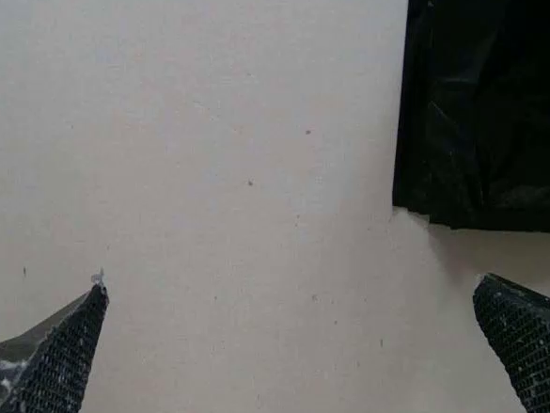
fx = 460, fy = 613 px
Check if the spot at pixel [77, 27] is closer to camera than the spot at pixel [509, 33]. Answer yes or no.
no
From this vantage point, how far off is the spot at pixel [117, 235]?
50.2 cm
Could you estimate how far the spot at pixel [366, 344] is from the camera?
51.1 cm
